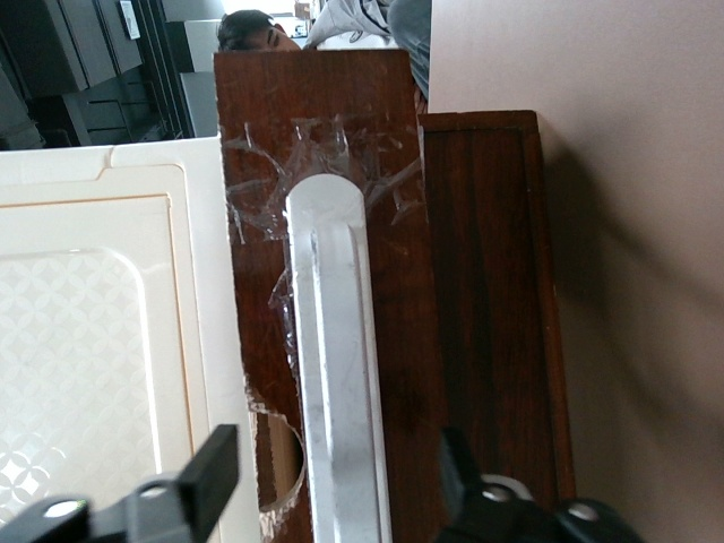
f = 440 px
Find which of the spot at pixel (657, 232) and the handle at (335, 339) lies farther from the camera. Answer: The spot at pixel (657, 232)
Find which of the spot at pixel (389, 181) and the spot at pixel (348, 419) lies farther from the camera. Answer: The spot at pixel (389, 181)
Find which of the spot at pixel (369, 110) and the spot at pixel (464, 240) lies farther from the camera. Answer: The spot at pixel (464, 240)
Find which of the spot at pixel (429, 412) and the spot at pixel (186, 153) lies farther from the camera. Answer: The spot at pixel (186, 153)
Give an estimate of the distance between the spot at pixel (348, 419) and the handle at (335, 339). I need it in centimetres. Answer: 2.6cm
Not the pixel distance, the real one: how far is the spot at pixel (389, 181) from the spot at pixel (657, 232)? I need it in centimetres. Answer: 13.4cm
